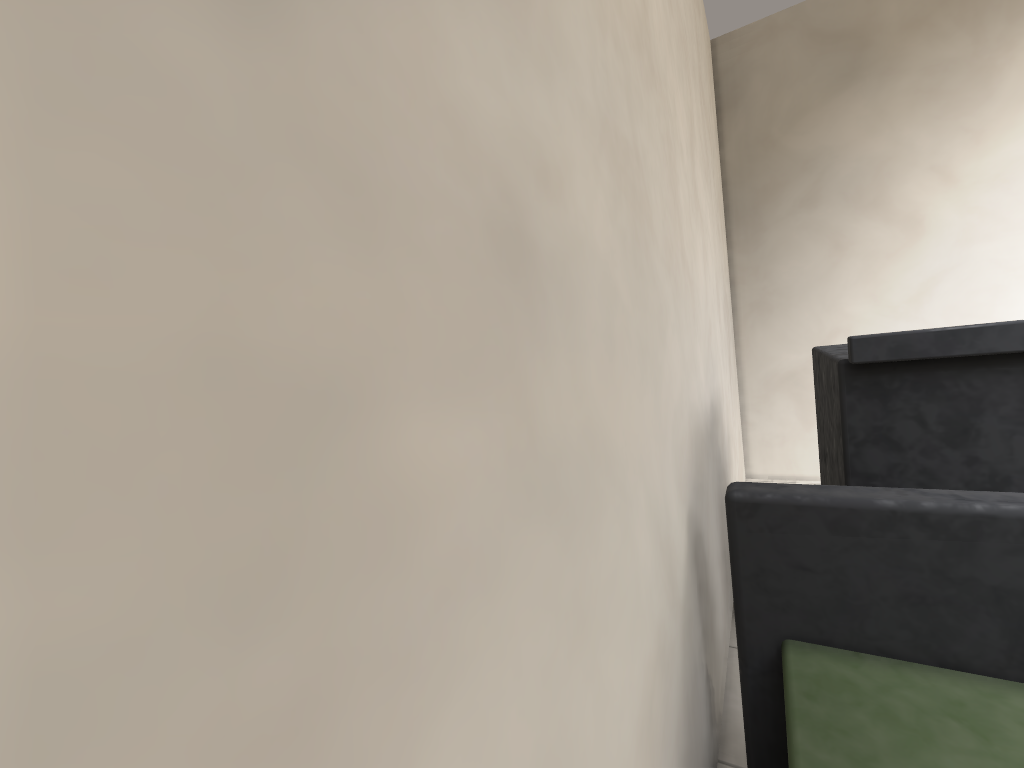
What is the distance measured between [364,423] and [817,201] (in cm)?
298.5

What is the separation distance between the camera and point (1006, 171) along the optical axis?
2.050 meters

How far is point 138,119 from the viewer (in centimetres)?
12.3

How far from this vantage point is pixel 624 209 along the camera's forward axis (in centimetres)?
58.6

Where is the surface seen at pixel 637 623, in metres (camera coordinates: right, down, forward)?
(0.145, 0.278, 0.512)

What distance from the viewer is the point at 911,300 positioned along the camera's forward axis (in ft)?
7.434

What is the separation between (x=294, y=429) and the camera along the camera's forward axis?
15.8cm

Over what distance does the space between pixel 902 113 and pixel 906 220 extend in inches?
20.52

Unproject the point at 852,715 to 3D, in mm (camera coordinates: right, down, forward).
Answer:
(488, 476, 634)

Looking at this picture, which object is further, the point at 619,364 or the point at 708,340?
the point at 708,340

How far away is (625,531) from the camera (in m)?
0.495

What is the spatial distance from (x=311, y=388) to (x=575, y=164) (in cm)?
37.0

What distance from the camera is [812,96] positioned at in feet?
7.742

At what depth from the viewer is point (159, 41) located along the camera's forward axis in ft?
0.424

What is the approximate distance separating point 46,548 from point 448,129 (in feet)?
0.809

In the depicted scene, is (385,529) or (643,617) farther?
(643,617)

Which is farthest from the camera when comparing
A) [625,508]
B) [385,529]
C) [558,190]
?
[625,508]

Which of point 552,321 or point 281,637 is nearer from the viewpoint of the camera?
point 281,637

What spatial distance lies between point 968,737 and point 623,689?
527 mm

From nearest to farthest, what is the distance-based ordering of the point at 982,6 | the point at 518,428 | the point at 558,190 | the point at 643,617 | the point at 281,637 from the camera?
the point at 281,637 < the point at 518,428 < the point at 558,190 < the point at 643,617 < the point at 982,6

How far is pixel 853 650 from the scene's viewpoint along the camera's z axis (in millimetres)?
753

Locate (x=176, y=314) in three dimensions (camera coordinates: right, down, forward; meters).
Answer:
(-0.097, -0.020, 0.128)

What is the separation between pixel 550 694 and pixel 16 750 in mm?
292
